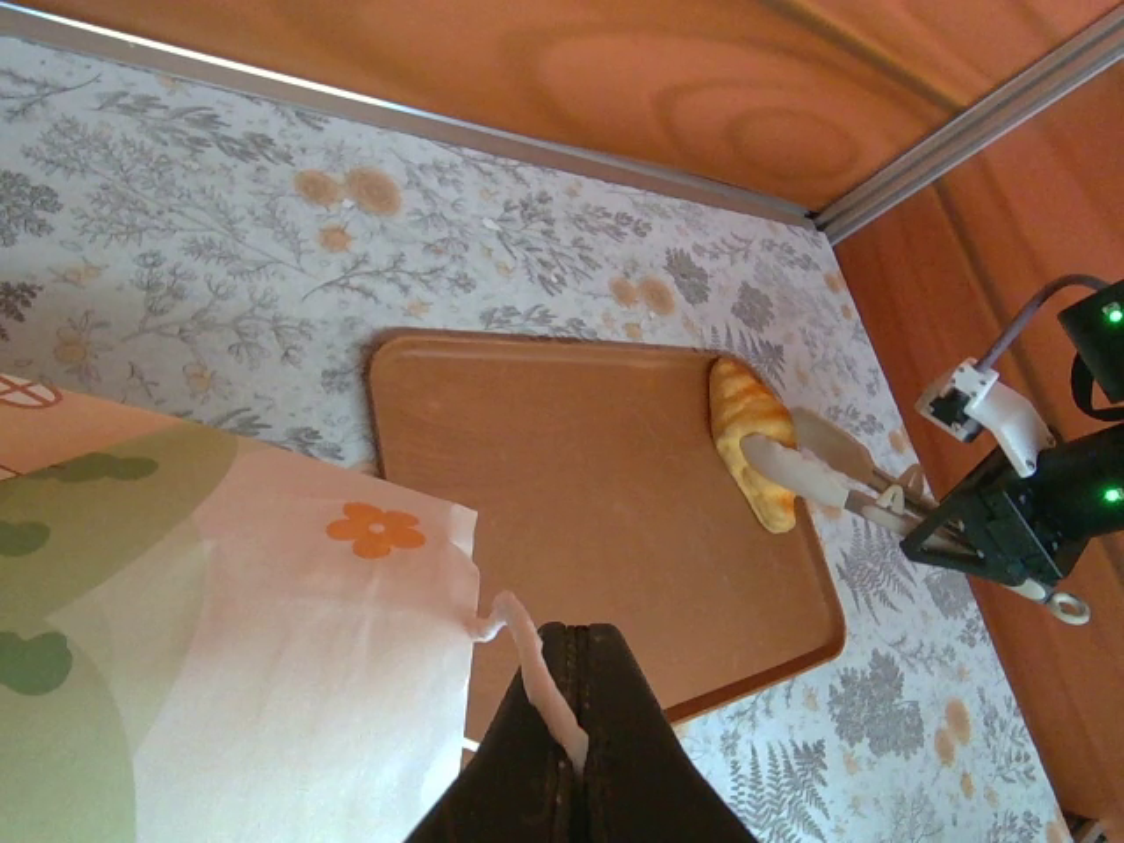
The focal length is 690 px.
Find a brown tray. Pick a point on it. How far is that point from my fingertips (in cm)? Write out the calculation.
Where the fingertips would meet: pixel (575, 656), depth ~ 9.6 cm
Brown tray: pixel (619, 522), depth ~ 48.4 cm
Forward = object depth - fingertip depth = 48.4 - 9.6 = 38.8 cm
Right of the fingertips ~ 3.8 cm
Down from the fingertips ~ 3.9 cm
Total distance = sqrt(forward**2 + right**2 + down**2) = sqrt(38.8**2 + 3.8**2 + 3.9**2) = 39.2 cm
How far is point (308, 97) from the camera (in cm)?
47.9
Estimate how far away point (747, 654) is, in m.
0.508
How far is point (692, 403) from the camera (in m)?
0.579
